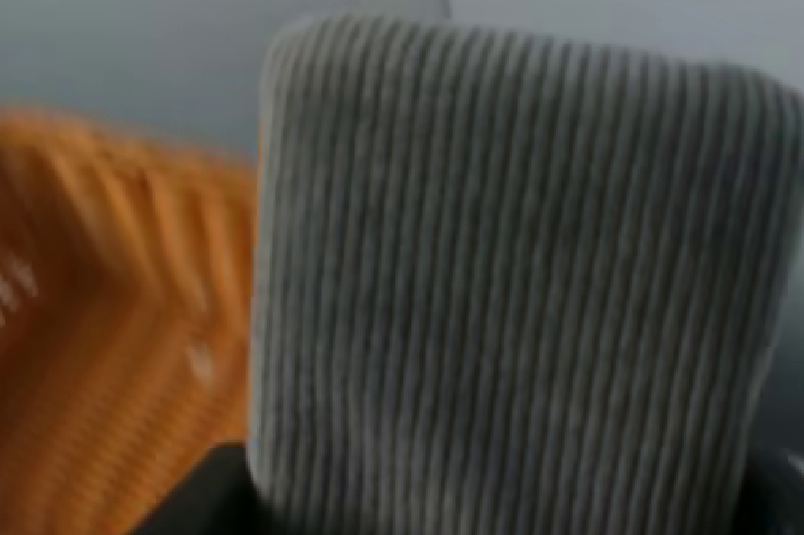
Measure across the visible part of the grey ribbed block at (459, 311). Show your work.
Actual size: about 4.8 cm
Opposite edges: (255, 302), (774, 326)
Size in pixels = sqrt((774 - 255)^2 + (326 - 302)^2) = 520 px
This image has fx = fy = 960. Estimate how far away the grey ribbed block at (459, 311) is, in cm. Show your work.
Depth = focal length * actual size / size in pixels = 960 * 4.8 / 520 = 8.9 cm
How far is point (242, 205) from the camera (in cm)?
44.7
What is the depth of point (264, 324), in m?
0.091
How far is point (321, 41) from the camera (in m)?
0.087
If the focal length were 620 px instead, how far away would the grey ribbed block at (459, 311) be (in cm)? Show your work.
Depth = focal length * actual size / size in pixels = 620 * 4.8 / 520 = 5.7 cm
